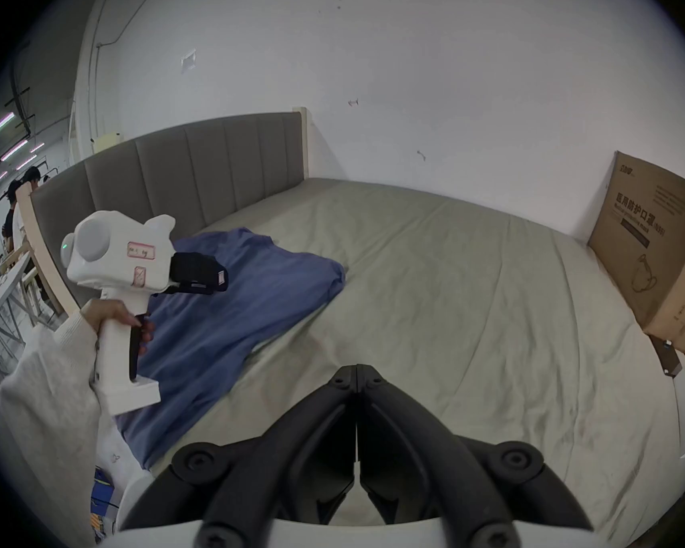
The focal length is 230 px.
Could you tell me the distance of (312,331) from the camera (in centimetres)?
33.9

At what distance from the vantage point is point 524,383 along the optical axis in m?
0.239

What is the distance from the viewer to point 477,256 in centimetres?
51.1

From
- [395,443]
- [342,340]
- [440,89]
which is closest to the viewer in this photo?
[395,443]

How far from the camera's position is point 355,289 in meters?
0.417

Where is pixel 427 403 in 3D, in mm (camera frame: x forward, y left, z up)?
(243, -105, -163)

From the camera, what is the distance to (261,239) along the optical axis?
0.536 metres

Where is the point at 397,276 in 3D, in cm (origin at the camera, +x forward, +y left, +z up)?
(44.9, -11.1, -0.4)

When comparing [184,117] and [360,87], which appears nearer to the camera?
[360,87]

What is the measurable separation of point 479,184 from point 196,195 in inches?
42.90

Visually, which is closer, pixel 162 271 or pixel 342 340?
pixel 162 271

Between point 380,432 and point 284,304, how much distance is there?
12.84 inches

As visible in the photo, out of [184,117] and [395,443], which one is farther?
[184,117]

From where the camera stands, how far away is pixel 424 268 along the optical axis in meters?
0.469

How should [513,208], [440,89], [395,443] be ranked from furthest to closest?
[513,208] → [440,89] → [395,443]

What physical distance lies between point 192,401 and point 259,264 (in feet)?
1.007

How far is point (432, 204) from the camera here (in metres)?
0.798

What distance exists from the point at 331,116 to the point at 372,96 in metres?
0.228

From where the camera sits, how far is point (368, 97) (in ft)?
2.677

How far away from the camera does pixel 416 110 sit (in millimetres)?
766

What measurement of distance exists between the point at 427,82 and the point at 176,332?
114.0 centimetres

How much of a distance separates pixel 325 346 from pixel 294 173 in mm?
946

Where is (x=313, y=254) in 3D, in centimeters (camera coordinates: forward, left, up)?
(49.5, 6.4, 4.2)
